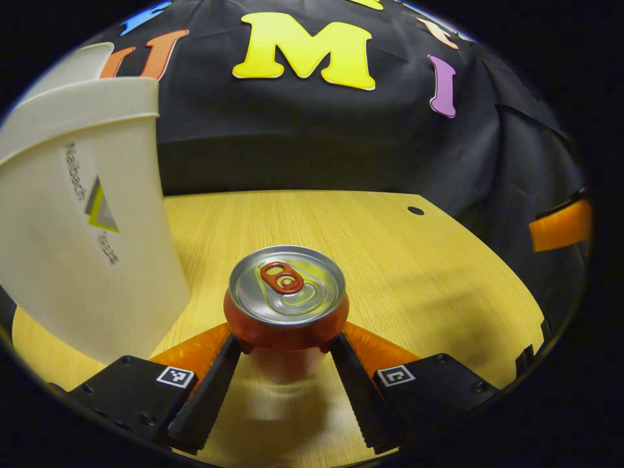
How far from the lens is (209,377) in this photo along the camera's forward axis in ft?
0.21

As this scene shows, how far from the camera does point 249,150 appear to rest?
422mm

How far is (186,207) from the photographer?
1.412 feet

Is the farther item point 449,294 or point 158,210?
point 449,294

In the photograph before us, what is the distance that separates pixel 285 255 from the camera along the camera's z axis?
11.2 cm

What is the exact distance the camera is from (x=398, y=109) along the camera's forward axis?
442mm

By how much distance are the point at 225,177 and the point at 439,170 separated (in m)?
0.66

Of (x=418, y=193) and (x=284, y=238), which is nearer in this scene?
(x=284, y=238)

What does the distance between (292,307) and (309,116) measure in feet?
1.52

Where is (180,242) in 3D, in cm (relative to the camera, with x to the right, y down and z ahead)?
(-24.0, 1.6, 32.5)

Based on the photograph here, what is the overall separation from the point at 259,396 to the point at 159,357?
0.12 meters

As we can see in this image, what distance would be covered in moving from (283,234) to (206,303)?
201 millimetres

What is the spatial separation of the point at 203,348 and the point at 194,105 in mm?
483

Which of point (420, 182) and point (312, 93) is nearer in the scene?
point (312, 93)

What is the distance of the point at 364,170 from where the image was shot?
0.55 meters

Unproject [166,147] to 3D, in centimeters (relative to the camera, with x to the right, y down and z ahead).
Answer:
(-31.6, -22.5, 34.1)

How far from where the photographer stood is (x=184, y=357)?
7.5 cm

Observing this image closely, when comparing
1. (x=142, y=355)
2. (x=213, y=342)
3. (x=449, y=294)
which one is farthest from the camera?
(x=449, y=294)

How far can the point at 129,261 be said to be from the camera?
0.12m

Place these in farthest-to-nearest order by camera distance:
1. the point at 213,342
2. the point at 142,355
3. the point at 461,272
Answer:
the point at 461,272
the point at 142,355
the point at 213,342

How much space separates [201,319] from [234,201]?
34.7 centimetres

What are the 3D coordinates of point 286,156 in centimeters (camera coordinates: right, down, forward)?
(-5.6, -21.0, 46.5)

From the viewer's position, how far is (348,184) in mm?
578
